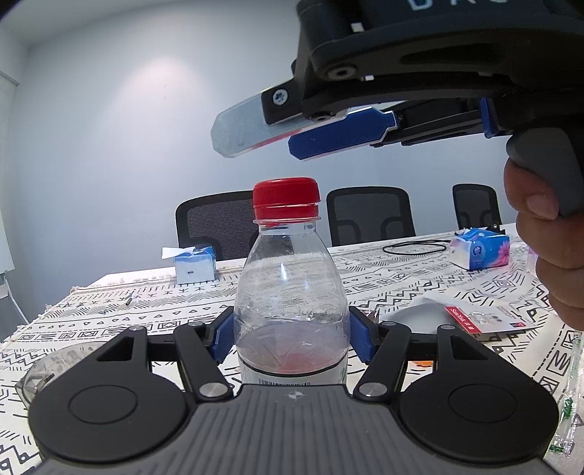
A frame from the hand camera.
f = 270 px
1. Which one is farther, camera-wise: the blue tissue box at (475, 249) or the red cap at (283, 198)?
Looks like the blue tissue box.
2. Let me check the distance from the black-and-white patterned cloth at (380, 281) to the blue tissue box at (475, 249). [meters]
That's roughly 0.230 m.
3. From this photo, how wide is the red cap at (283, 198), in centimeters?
I'd put it at 1.7 cm.
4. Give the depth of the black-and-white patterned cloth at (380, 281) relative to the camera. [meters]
Maybe 0.512 m.
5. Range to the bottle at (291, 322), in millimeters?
About 107 mm from the camera.
